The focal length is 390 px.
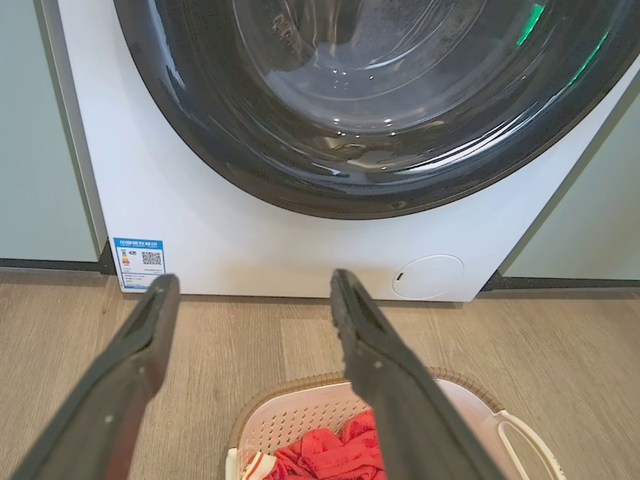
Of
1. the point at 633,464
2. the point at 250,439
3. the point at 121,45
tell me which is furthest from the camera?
the point at 633,464

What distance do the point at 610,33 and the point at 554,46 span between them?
47 millimetres

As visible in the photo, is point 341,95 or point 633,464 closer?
point 341,95

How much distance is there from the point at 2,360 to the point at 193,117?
456mm

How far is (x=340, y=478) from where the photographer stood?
425mm

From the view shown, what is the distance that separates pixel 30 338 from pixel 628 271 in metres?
1.031

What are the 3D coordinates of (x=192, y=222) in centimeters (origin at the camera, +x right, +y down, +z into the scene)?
(-17.0, -2.3, 49.5)

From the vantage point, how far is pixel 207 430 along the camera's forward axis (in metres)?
0.484

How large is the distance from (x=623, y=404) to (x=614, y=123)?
1.505 feet

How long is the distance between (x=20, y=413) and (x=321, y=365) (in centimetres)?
41.9

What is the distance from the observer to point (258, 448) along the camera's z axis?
416 millimetres

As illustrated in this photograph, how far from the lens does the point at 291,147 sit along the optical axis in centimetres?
41.9

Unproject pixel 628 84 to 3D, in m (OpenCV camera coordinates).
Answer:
(0.359, -0.182, 0.481)

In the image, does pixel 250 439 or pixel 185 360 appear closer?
pixel 250 439

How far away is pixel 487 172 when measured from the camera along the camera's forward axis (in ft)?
1.509

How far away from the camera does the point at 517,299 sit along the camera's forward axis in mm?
804

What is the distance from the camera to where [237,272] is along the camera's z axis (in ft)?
1.896

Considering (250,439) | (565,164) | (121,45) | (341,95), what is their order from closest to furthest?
(121,45), (250,439), (341,95), (565,164)

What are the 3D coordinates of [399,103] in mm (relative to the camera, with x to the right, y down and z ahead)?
(86, -150, 434)

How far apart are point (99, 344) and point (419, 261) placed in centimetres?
50.4

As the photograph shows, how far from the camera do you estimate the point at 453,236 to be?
0.589 m

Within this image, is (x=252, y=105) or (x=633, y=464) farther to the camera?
(x=633, y=464)

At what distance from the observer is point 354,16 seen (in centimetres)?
37.1
